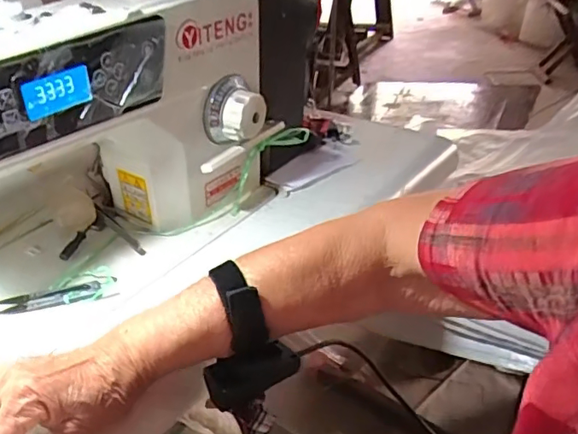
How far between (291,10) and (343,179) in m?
0.182

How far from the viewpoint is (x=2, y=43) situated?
365 millimetres

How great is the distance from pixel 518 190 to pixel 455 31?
2138mm

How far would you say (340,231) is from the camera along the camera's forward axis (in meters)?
0.377

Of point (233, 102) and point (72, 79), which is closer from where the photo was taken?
point (72, 79)

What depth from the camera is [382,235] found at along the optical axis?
374 mm

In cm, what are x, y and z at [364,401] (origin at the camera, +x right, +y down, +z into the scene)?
(15.8, 40.2, 115.5)

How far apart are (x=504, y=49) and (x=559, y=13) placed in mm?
240

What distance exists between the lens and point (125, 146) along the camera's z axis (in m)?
0.475

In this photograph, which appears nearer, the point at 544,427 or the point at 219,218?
the point at 544,427

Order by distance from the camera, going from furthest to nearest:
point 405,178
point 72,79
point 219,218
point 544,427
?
point 405,178 > point 219,218 > point 72,79 > point 544,427

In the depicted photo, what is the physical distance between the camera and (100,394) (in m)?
0.308

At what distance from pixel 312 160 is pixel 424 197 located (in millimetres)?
294

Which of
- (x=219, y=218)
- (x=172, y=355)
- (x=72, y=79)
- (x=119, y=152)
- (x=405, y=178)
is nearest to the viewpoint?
(x=172, y=355)

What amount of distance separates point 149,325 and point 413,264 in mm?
177

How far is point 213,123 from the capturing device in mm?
520

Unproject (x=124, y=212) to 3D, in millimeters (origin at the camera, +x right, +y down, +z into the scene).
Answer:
(-179, -5, 560)

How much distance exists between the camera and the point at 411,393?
1.214 meters

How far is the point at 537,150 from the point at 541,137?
0.028 m

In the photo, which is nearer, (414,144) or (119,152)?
(119,152)

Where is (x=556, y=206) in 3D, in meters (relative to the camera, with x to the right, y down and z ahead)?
(0.123, -0.002, 0.288)

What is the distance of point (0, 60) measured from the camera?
35.2 cm

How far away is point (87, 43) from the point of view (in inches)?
15.47
